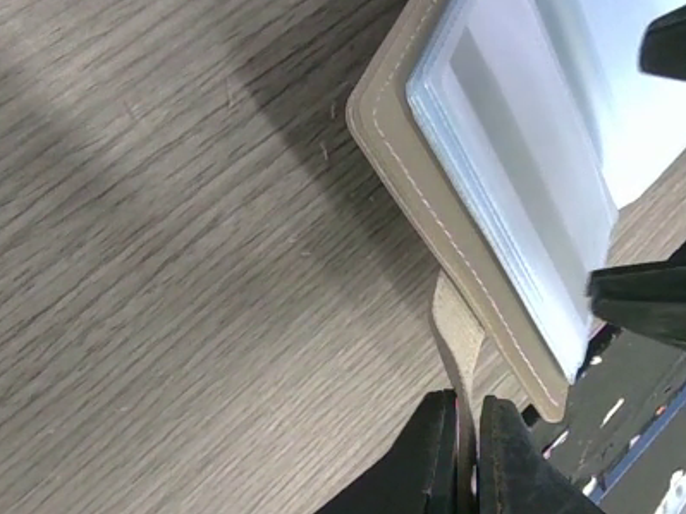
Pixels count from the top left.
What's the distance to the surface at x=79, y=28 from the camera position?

~14.2 centimetres

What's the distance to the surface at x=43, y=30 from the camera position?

~13.9 centimetres

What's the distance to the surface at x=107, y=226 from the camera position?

~15.4 centimetres

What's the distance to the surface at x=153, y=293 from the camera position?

~16.2 centimetres

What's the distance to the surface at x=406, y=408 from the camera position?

~21.1 centimetres

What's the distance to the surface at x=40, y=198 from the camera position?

~14.6 centimetres

